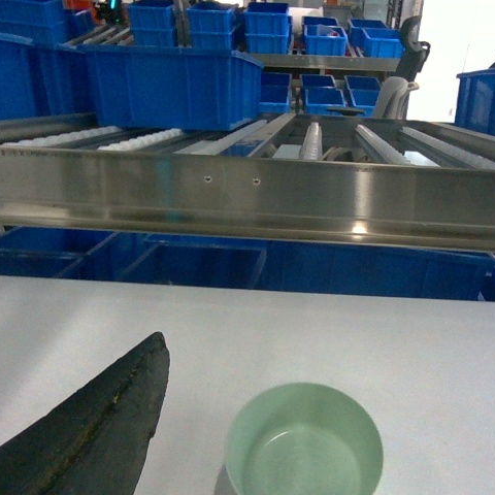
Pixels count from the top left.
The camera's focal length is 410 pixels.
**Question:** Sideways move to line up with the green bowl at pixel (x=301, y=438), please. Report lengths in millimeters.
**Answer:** Laterally, the green bowl at pixel (x=301, y=438) lies away from the gripper tips by 12 mm to the left.

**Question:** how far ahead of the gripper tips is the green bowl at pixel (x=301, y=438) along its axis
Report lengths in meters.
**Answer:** The along-axis distance from the fingertips to the green bowl at pixel (x=301, y=438) works out to 0.157 m.

